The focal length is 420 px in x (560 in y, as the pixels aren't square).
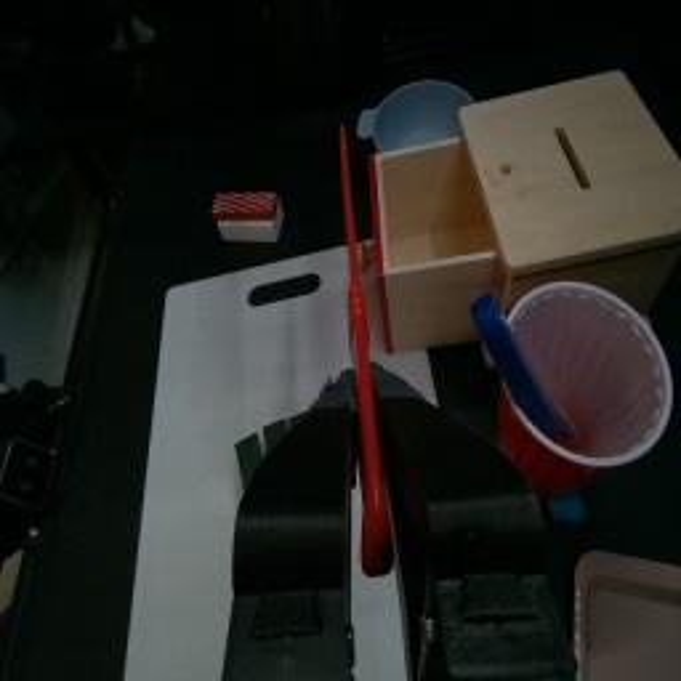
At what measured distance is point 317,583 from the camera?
0.230 feet

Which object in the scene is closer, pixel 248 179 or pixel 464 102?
pixel 464 102

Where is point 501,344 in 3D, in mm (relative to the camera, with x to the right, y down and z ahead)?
(89, 1, 234)

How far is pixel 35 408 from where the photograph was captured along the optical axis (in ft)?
1.379

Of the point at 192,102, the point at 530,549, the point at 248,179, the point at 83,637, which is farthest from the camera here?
the point at 192,102

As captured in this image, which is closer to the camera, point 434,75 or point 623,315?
point 623,315

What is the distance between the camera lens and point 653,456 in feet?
1.129

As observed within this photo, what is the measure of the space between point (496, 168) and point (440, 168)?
0.242ft

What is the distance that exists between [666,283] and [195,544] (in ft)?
1.616

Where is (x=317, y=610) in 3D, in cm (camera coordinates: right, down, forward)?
(-0.4, 3.3, 6.8)

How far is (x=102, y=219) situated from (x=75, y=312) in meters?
0.127

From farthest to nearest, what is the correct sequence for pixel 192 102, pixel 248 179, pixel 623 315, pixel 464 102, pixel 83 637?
pixel 192 102
pixel 248 179
pixel 464 102
pixel 83 637
pixel 623 315

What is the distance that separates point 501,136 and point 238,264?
0.312 metres

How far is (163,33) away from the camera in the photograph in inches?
28.16

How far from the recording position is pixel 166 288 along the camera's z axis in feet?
1.671

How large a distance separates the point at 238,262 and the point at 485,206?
0.982 ft

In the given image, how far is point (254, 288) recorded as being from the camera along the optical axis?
0.489 metres

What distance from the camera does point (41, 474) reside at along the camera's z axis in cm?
39.8

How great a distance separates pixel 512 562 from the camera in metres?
0.071

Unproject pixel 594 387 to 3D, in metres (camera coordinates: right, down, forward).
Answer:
(0.194, 0.026, 0.319)

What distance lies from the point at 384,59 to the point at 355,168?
184mm

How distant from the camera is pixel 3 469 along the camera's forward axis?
367 millimetres
